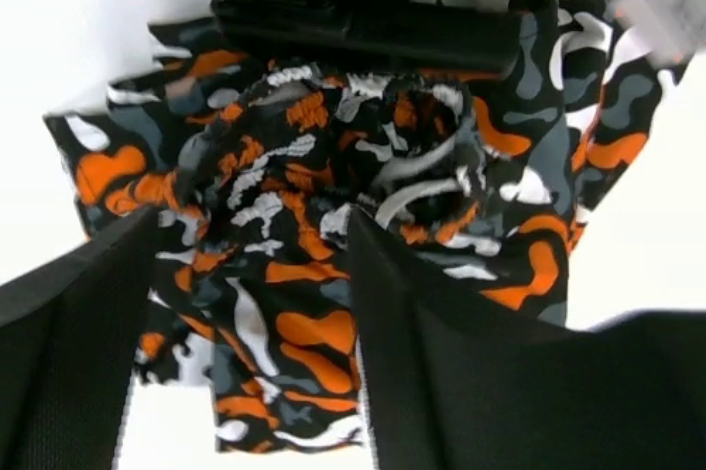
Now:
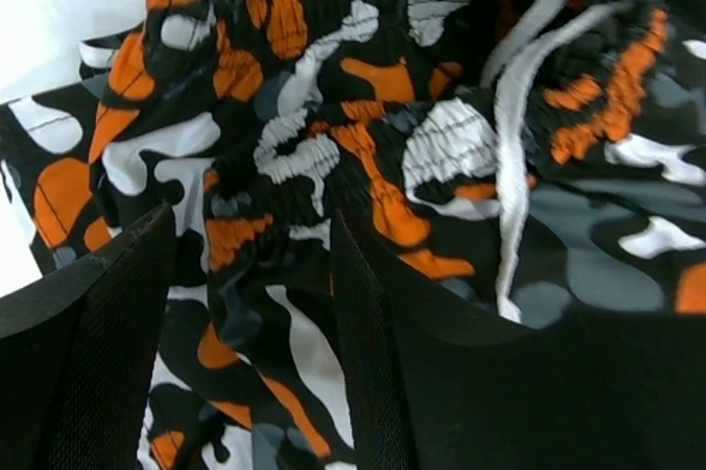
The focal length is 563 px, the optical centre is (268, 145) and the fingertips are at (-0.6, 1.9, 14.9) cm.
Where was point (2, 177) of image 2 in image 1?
[59, 156]
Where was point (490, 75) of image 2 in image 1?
[381, 180]
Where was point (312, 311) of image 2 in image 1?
[254, 292]
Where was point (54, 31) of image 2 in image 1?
[94, 71]
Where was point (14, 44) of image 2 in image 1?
[69, 78]
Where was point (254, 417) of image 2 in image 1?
[215, 339]
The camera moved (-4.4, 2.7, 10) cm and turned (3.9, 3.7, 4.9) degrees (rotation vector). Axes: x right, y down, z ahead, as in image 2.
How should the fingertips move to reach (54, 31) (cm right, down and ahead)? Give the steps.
Match in image 1: (94, 71)
Lens distortion: small
Without the rotation = (94, 71) rotated by (-3.9, -3.7, -4.9) degrees = (50, 125)
Parallax in y = 125 - 31 = 94 px
Pixels from centre = 125 - 145 = -20 px
Depth = (focal length · move down - pixels from centre · move ahead) / parallax = (563 · 2.7 - (-20) · 10) / 94 = (1520.1 - (-200)) / 94 = 1720.1 / 94 = 18.3 cm
Right of the camera = (x - centre x) · depth / focal length = (54 - 268) · 18.3 / 563 = -7.0 cm
Down from the camera = (y - centre y) · depth / focal length = (31 - 145) · 18.3 / 563 = -3.7 cm
Offset = (right, down, depth) - fingertips = (-7.0, -3.7, 18.3) - (-0.6, 1.9, 14.9) = (-6.4, -5.6, 3.4) cm
Between the fingers? no
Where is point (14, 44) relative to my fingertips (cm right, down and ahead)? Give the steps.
Match in image 1: (69, 78)
Lens distortion: small
Without the rotation = (69, 78) rotated by (-3.9, -3.7, -4.9) degrees = (25, 134)
Parallax in y = 134 - 44 = 90 px
Pixels from centre = 134 - 145 = -11 px
Depth = (focal length · move down - pixels from centre · move ahead) / parallax = (563 · 2.7 - (-11) · 10) / 90 = (1520.1 - (-110)) / 90 = 1630.1 / 90 = 18.1 cm
Right of the camera = (x - centre x) · depth / focal length = (14 - 268) · 18.1 / 563 = -8.2 cm
Down from the camera = (y - centre y) · depth / focal length = (44 - 145) · 18.1 / 563 = -3.2 cm
Offset = (right, down, depth) - fingertips = (-8.2, -3.2, 18.1) - (-0.6, 1.9, 14.9) = (-7.6, -5.1, 3.2) cm
Between the fingers? no
